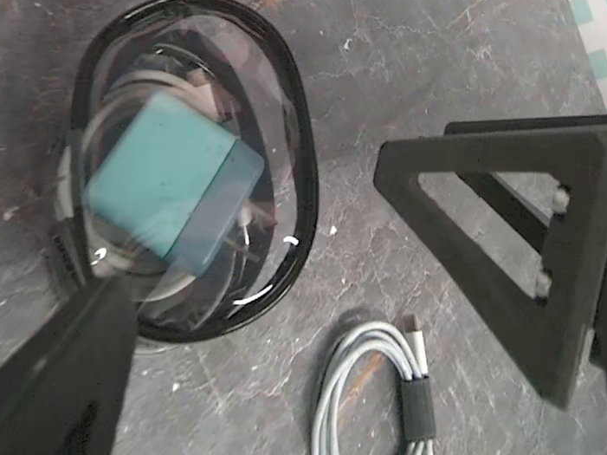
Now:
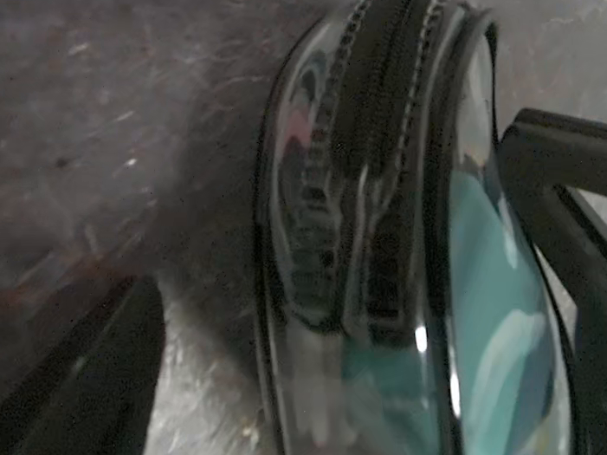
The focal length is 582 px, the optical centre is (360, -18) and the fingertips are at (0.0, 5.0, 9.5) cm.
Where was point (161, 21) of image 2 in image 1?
[8, 56]
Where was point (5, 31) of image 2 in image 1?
out of view
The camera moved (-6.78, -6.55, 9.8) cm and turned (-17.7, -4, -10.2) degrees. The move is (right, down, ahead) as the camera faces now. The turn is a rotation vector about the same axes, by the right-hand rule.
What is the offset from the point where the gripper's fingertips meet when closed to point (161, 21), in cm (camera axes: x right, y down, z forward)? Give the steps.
Match in image 1: (8, 56)
Lens distortion: small
Corrected for the turn = (8, 56) rotated by (17.7, 4, 10.2) degrees = (62, -184)
Parallax in y = -184 − 21 = -205 px
Pixels from centre = -184 − (-18) = -166 px
Depth = (focal length × move down − pixels from centre × move ahead) / parallax = (582 × (-6.55) − (-166) × 9.8) / (-205) = (-3812.1 − (-1626.8)) / (-205) = -2185.3 / (-205) = 10.7 cm
Right of the camera = (x − centre x) × depth / focal length = (161 − 360) × 10.7 / 582 = -3.7 cm
Down from the camera = (y − centre y) × depth / focal length = (21 − (-18)) × 10.7 / 582 = 0.7 cm
From the fingertips = (right, down, depth) − fingertips = (-3.7, 0.7, 10.7) − (0.0, 5.0, 9.5) = (-3.7, -4.3, 1.2) cm
Would closing now pinch that exact spot? no
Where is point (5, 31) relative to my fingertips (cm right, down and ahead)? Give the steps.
Match in image 1: out of view, so can't triangulate
Depth ≈ 8.6 cm
Right of the camera = (x − centre x) × depth / focal length = (5 − 360) × 8.6 / 582 = -5.2 cm
Down from the camera = (y − centre y) × depth / focal length = (31 − (-18)) × 8.6 / 582 = 0.7 cm
From the fingertips = (right, down, depth) − fingertips = (-5.2, 0.7, 8.6) − (0.0, 5.0, 9.5) = (-5.2, -4.3, -0.9) cm
Would closing now pinch that exact spot? no
